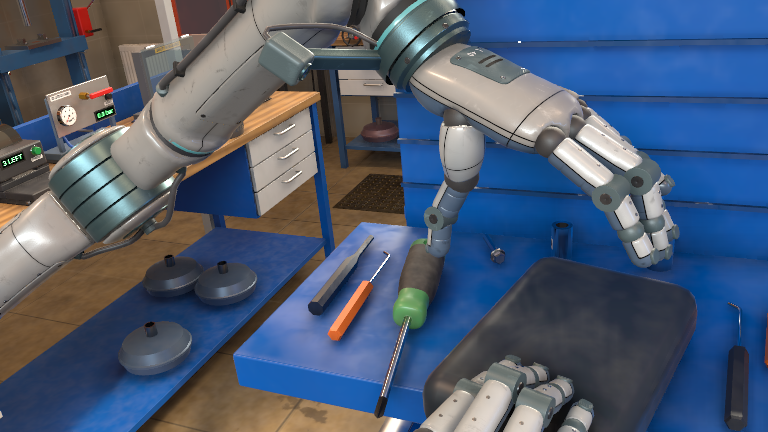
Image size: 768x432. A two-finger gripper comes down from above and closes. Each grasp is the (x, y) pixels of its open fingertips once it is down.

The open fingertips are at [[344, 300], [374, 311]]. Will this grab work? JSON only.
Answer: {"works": true}

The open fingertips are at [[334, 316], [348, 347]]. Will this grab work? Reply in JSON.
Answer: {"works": false, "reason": "slips"}

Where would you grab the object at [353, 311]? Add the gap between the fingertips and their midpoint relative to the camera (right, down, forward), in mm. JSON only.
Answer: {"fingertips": [[335, 311], [372, 316]], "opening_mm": 32, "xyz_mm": [-24, 78, 544]}

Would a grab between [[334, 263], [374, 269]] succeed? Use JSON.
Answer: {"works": true}

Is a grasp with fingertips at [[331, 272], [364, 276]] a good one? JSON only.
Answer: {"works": true}

